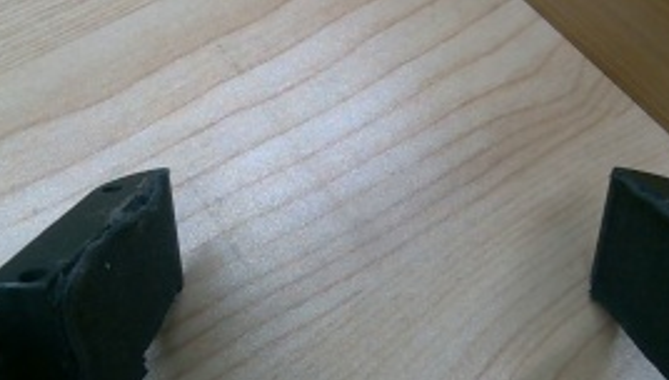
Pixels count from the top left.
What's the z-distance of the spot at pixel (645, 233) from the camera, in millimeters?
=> Roughly 78 mm.
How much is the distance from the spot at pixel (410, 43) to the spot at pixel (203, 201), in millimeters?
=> Around 59 mm, point to point.
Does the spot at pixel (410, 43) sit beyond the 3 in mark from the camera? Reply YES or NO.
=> YES
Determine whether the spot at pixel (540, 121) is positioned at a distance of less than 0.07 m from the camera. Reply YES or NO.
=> NO
